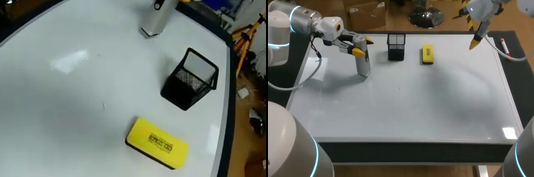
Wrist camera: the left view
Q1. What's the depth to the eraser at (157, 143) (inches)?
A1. ~11.3 inches

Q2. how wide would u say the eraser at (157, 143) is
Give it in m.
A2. ~0.052 metres

